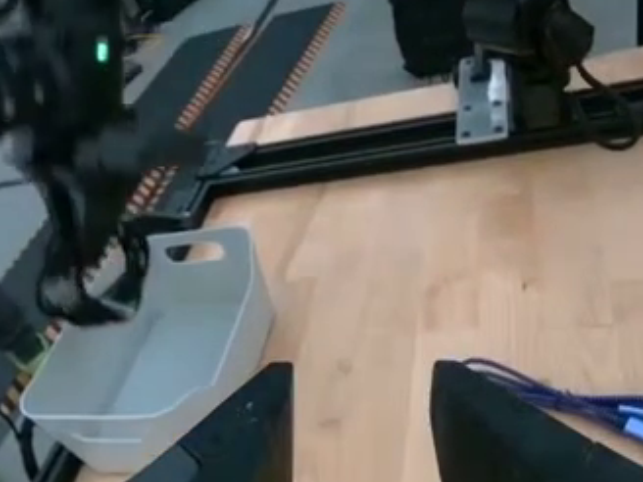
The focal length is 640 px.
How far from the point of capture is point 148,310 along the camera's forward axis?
58.1 centimetres

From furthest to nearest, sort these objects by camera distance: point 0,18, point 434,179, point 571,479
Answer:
point 434,179
point 0,18
point 571,479

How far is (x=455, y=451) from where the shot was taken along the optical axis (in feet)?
0.30

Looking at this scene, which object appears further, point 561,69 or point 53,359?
point 561,69

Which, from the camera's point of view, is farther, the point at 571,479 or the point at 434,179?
the point at 434,179

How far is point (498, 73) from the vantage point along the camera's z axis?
69.5cm

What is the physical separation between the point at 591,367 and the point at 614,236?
13.8cm

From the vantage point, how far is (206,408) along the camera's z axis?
0.41 meters

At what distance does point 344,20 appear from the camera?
138.78 inches

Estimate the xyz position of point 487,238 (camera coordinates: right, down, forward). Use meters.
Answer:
(0.144, -0.002, 0.560)

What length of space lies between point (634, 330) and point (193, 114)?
115.31 inches

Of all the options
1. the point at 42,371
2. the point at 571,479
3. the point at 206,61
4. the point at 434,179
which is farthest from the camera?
the point at 206,61

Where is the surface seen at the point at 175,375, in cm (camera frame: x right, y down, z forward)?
(-12.3, 11.3, 52.6)

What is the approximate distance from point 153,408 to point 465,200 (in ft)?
1.11

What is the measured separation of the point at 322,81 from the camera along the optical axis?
117.64 inches

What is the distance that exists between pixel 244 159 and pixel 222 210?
75 millimetres

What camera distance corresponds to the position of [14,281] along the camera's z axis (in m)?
2.43

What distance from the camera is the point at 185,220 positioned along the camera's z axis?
26.74 inches

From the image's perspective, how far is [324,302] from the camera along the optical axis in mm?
553

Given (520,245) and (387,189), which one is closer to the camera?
(520,245)

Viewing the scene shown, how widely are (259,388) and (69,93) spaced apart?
31.3 cm

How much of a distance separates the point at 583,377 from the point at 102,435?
326 mm

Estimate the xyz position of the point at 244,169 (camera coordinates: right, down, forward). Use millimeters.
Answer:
(-93, -84, 762)
